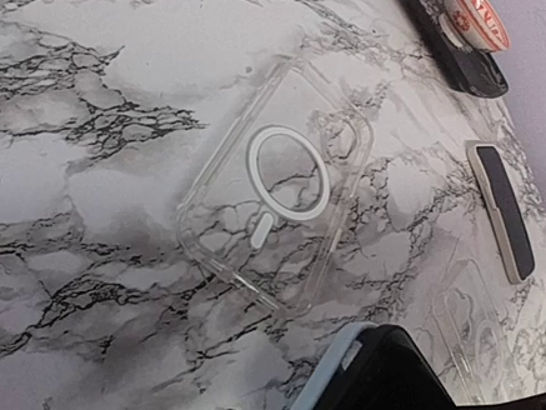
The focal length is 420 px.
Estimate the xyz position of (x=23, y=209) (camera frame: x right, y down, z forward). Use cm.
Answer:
(-9.4, 0.0, 14.0)

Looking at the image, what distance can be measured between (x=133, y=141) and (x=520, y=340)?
1.298 feet

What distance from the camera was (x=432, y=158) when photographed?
34.6cm

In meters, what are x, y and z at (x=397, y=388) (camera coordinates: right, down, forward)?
(0.054, 0.078, 0.164)

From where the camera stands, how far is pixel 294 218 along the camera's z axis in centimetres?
22.1

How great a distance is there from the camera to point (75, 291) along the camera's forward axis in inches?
5.61

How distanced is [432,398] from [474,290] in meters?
0.173

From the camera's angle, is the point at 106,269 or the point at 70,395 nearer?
the point at 70,395

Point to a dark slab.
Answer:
(502,211)

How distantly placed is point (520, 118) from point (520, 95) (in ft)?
0.130

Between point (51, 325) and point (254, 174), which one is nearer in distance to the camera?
point (51, 325)

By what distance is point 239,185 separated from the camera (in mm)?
206

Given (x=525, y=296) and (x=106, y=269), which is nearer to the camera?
(x=106, y=269)

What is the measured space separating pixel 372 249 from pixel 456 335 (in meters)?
0.108

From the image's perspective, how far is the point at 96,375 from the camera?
13.6 cm

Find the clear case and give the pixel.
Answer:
[275, 186]

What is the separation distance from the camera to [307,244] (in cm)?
22.1

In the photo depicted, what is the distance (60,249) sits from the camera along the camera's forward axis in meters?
0.144

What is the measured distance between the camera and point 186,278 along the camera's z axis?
0.173 metres
